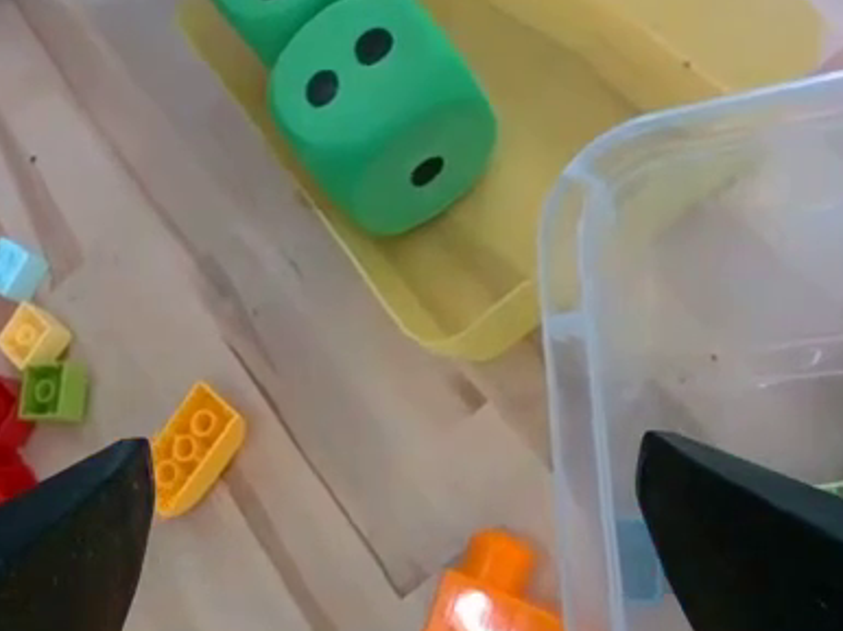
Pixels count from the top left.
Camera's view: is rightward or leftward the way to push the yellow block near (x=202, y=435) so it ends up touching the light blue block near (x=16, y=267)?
Leftward.

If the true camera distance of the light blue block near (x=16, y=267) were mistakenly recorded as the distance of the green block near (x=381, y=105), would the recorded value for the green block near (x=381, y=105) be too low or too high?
Too high.

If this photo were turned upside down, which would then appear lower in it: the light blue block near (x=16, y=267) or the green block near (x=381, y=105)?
The green block.

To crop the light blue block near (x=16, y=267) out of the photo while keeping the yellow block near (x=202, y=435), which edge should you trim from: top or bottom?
Top.

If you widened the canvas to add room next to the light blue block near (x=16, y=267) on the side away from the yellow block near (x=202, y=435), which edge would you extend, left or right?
Left.

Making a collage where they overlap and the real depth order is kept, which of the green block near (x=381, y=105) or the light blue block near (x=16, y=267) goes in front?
The green block.

